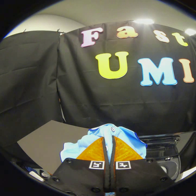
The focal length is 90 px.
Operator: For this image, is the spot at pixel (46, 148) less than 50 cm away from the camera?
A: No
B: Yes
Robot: B
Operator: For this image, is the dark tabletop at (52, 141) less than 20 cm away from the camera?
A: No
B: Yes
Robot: A
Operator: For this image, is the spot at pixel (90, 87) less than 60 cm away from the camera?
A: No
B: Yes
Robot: A
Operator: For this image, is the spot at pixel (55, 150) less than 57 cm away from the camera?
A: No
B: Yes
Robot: B
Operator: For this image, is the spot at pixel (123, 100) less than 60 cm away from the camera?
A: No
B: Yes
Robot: A
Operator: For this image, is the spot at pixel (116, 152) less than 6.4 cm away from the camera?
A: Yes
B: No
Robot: B
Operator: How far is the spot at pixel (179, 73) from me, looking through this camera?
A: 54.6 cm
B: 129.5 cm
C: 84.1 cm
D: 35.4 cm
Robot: A
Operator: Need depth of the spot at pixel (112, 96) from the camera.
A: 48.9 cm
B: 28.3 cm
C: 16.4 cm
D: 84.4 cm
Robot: D
